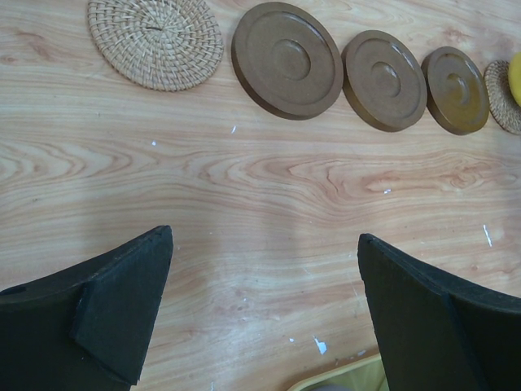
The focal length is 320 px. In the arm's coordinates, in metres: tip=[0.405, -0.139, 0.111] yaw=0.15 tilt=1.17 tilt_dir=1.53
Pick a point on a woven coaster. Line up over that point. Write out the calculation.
Woven coaster: pixel (164, 44)
Spot straight below the gripper: (213, 252)
Offset right in the picture ≈ -0.053 m
Offset up in the picture ≈ 0.154 m
Picture right, in the arm's axes = (cos(yaw), sin(yaw)) = (cos(0.15), sin(0.15)) = (0.989, 0.149)
Picture up, in the arm's axes = (-sin(yaw), cos(yaw)) = (-0.149, 0.989)
Move = offset right · picture right + offset up · picture up = -0.053 · (0.989, 0.149) + 0.154 · (-0.149, 0.989) = (-0.075, 0.144) m
New position = tip + move = (0.405, -0.139) + (-0.075, 0.144) = (0.330, 0.005) m
Distance to move = √((-0.075)² + 0.144²) = 0.162 m
Lined up already (within 0.02 m)? 0.162 ≥ 0.02, so no
